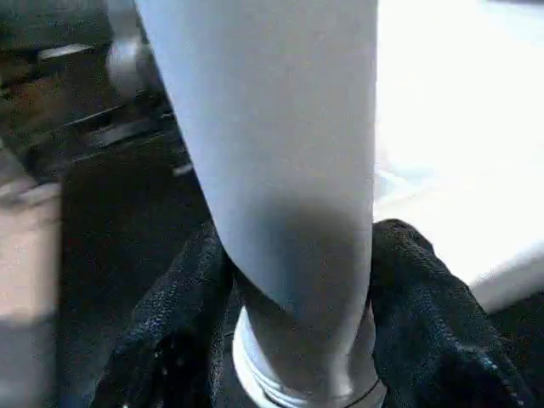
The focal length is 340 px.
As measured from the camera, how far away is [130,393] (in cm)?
5.2

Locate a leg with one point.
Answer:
(281, 169)
